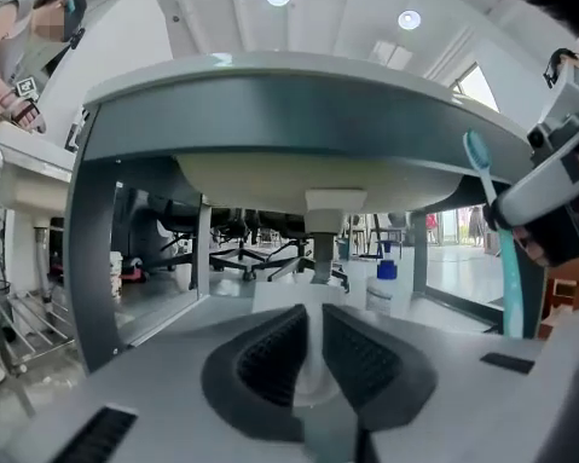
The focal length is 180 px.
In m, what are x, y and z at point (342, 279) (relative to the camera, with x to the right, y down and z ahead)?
(0.272, 0.256, 0.908)

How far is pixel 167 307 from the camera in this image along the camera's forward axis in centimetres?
35.3

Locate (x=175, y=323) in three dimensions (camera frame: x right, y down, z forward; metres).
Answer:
(-0.217, 0.175, 0.305)

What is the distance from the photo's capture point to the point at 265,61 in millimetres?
123

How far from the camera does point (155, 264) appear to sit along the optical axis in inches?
37.57

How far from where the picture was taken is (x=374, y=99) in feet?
0.404

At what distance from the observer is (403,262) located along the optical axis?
1.859m

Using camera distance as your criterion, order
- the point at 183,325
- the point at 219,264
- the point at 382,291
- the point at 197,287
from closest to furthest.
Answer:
the point at 382,291 < the point at 183,325 < the point at 197,287 < the point at 219,264

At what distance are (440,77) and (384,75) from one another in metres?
5.939

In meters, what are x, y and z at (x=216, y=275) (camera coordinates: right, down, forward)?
(-0.500, 0.302, 1.221)

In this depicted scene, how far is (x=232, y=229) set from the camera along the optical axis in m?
1.282

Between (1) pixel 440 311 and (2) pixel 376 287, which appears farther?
(1) pixel 440 311

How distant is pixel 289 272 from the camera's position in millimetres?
991

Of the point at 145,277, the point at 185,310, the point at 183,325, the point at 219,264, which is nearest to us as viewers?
the point at 183,325

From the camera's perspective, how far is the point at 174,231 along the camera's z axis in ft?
2.856

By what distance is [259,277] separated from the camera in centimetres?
119.2

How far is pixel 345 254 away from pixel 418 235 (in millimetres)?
1818

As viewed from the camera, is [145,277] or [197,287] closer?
[197,287]

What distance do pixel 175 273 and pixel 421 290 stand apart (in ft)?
4.261

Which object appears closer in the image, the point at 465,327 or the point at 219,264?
the point at 465,327

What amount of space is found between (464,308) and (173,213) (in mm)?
1152

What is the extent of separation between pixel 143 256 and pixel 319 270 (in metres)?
1.063

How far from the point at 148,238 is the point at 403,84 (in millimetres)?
1227
